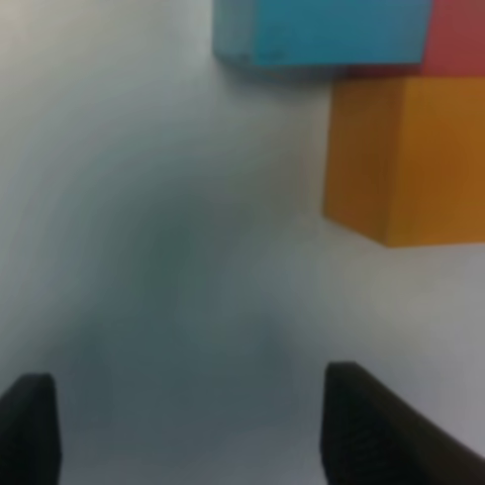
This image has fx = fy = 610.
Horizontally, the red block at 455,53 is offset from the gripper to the right.
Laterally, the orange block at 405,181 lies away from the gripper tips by 5 centimeters to the right.
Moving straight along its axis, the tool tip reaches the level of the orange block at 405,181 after 4 centimeters.
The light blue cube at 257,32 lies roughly 8 centimeters from the fingertips.
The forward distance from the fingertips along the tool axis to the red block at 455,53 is 5 centimeters.
